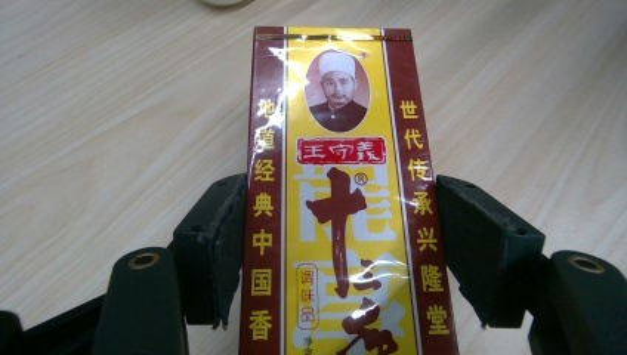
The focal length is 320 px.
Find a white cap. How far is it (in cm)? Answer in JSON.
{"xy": [336, 62], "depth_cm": 10.0}
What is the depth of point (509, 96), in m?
0.170
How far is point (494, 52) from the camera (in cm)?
18.3
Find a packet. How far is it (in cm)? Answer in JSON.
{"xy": [345, 281], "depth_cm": 7.8}
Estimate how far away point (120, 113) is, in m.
0.168
